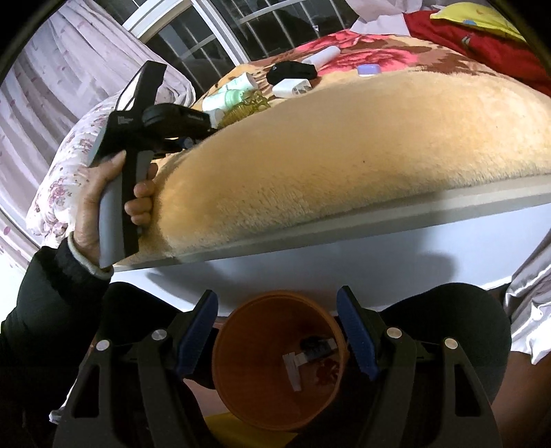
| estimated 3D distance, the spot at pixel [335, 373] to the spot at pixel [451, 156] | 0.509 metres |
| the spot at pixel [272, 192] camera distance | 0.137 metres |
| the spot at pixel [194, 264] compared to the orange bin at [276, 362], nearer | the spot at pixel [194, 264] |
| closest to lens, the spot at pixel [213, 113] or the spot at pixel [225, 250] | the spot at pixel [225, 250] |
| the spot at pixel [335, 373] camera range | 0.428 metres |
